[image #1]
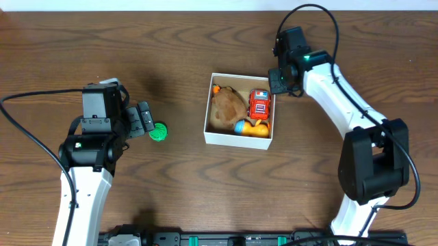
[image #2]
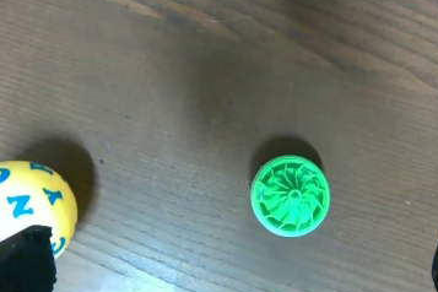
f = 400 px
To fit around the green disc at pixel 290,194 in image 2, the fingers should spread 5.1 centimetres.
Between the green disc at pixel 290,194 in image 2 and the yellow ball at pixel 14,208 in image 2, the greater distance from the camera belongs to the green disc.
